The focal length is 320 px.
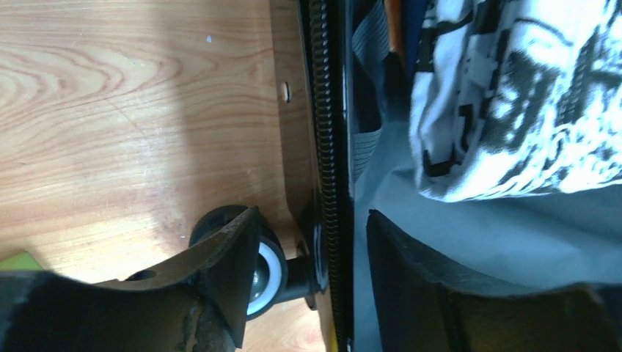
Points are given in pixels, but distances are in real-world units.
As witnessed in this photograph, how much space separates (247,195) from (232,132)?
42 mm

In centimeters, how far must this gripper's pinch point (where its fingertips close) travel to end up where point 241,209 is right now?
7.0

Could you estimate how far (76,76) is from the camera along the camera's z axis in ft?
0.511

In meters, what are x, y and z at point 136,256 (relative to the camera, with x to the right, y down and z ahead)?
(-0.112, 0.048, 0.195)

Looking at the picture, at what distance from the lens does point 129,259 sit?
7.66 inches

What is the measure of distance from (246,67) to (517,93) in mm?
134

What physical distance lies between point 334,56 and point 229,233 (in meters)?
0.067

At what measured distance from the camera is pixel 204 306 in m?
0.075

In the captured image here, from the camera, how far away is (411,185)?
0.215 m

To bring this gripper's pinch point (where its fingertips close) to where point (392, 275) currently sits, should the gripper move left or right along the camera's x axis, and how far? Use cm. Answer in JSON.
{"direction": "right", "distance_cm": 2.6}

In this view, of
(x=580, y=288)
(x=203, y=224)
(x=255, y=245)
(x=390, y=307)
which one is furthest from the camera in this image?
(x=203, y=224)

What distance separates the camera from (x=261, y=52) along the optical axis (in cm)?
17.9

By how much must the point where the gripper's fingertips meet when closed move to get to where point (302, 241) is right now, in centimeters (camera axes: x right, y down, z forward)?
(-0.8, 2.5, 6.8)

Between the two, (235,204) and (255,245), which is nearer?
(255,245)

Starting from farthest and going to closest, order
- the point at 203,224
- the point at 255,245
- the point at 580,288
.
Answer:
the point at 203,224 → the point at 255,245 → the point at 580,288

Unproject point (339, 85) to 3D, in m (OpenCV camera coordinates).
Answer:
(0.007, -0.029, 0.099)

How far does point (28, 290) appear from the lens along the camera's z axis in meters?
0.033

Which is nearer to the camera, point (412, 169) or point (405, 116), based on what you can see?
point (405, 116)

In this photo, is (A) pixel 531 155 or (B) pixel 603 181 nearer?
(A) pixel 531 155

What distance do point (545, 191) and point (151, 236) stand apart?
0.216m

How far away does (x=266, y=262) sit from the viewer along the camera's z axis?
0.552ft

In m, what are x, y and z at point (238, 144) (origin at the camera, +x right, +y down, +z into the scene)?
(-0.047, -0.021, 0.192)

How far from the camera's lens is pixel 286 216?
219 millimetres

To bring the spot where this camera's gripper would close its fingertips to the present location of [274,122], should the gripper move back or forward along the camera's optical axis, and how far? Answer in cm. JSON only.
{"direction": "forward", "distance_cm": 4.5}

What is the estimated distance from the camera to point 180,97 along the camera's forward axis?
0.173 m

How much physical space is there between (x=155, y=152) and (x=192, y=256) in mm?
112

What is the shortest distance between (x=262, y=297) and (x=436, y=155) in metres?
0.116
